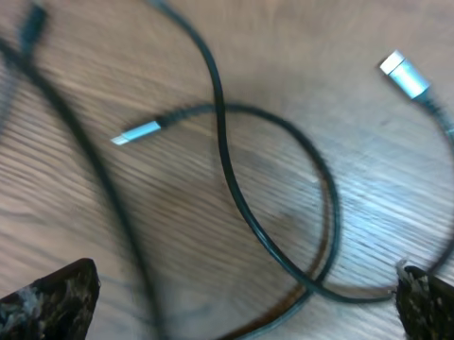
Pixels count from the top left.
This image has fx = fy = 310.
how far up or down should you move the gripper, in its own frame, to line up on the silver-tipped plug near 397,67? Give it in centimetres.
Up 4.6 cm
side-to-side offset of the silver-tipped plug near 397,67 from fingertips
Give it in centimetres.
Right 9.1 cm
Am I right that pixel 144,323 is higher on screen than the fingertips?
No
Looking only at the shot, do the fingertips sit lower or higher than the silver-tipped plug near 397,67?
Lower
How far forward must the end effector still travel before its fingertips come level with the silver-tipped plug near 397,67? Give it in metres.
Approximately 0.128 m
